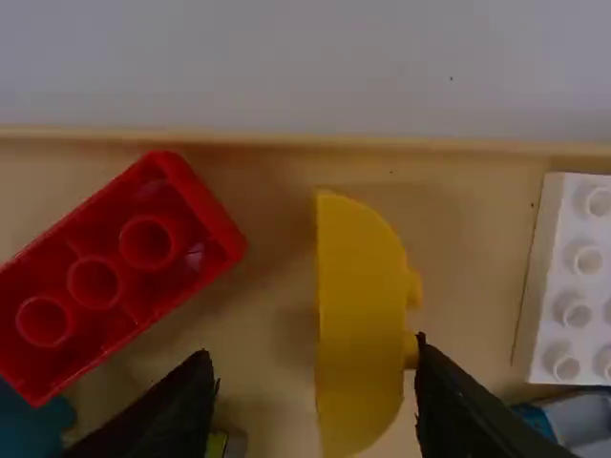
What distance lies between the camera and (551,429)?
11.4cm

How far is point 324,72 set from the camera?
4.32 inches

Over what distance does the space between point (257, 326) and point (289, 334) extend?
0.034 ft

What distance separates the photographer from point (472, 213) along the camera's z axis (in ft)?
0.377

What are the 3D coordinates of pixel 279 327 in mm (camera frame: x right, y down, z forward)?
(-11, 30, 118)

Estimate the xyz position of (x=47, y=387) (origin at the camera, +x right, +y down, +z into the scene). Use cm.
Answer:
(-6.8, 4.0, 9.4)

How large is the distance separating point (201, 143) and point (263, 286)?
0.150ft

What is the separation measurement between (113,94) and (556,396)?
16.9 centimetres

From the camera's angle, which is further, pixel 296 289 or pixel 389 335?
pixel 296 289

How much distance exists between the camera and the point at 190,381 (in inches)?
3.02

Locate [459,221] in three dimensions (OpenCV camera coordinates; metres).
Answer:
(0.045, -0.003, 0.115)

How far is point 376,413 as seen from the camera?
0.301 ft

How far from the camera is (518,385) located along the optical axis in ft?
0.409

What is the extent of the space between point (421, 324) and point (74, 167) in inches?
4.54

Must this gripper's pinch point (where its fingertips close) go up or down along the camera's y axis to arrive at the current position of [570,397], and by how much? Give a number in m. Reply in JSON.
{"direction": "down", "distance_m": 0.019}

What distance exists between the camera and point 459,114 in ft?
0.373

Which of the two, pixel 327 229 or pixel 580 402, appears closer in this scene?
pixel 327 229

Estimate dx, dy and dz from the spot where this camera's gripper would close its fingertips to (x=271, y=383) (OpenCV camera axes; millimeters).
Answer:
(-14, 14, 26)

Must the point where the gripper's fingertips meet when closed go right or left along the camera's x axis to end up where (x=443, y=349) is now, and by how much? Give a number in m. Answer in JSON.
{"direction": "right", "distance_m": 0.042}

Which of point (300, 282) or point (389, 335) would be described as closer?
point (389, 335)

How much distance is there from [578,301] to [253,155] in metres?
0.106

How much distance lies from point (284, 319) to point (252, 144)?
5.4 centimetres

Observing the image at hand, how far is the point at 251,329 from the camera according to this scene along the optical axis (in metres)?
0.117

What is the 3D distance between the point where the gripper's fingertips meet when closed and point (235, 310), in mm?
34

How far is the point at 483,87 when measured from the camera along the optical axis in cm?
11.3
